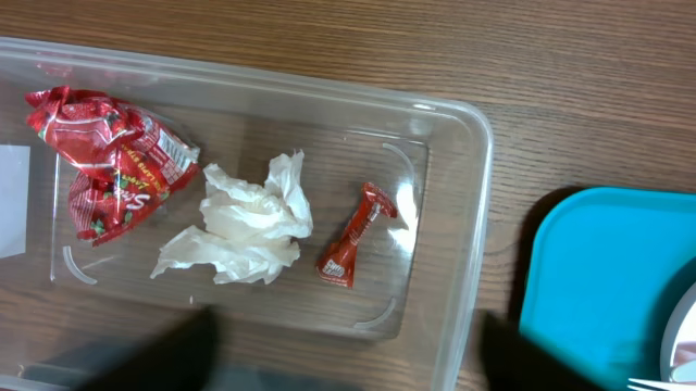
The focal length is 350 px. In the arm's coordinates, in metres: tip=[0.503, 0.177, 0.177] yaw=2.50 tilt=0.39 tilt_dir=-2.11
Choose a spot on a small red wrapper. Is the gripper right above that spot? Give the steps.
Small red wrapper: at (353, 239)
Where the gripper would land: (357, 227)
Gap right in the image ≈ -0.002 m
Gap up in the image ≈ -0.009 m
Image right, in the arm's axes = (cos(yaw), sin(yaw)) = (cos(2.50), sin(2.50)) = (-0.801, 0.598)
Image up, in the arm's axes = (-sin(yaw), cos(yaw)) = (-0.598, -0.801)
Move = gap right × image right + gap up × image up = -0.002 × (-0.801, 0.598) + (-0.009) × (-0.598, -0.801) = (0.007, 0.006) m
New position = tip + move = (0.503, 0.177) + (0.007, 0.006) = (0.510, 0.183) m
Length of the move = √(0.007² + 0.006²) = 0.009 m
Lined up (within 0.02 m)? 0.009 < 0.02, so yes
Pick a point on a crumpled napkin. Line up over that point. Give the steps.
Crumpled napkin: at (245, 222)
Where the gripper would land: (357, 227)
Gap right in the image ≈ -0.072 m
Gap up in the image ≈ 0.008 m
Image right, in the arm's axes = (cos(yaw), sin(yaw)) = (cos(2.50), sin(2.50)) = (-0.801, 0.598)
Image up, in the arm's axes = (-sin(yaw), cos(yaw)) = (-0.598, -0.801)
Move = gap right × image right + gap up × image up = -0.072 × (-0.801, 0.598) + 0.008 × (-0.598, -0.801) = (0.053, -0.049) m
New position = tip + move = (0.503, 0.177) + (0.053, -0.049) = (0.556, 0.128) m
Length of the move = √(0.053² + (-0.049)²) = 0.072 m
Already lined up (within 0.02 m)? 0.072 ≥ 0.02, so no
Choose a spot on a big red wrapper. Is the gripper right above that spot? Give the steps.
Big red wrapper: at (109, 163)
Where the gripper would land: (357, 227)
Gap right in the image ≈ -0.177 m
Gap up in the image ≈ 0.045 m
Image right, in the arm's axes = (cos(yaw), sin(yaw)) = (cos(2.50), sin(2.50)) = (-0.801, 0.598)
Image up, in the arm's axes = (-sin(yaw), cos(yaw)) = (-0.598, -0.801)
Move = gap right × image right + gap up × image up = -0.177 × (-0.801, 0.598) + 0.045 × (-0.598, -0.801) = (0.115, -0.142) m
New position = tip + move = (0.503, 0.177) + (0.115, -0.142) = (0.618, 0.035) m
Length of the move = √(0.115² + (-0.142)²) = 0.183 m
Lined up (within 0.02 m)? 0.183 ≥ 0.02, so no
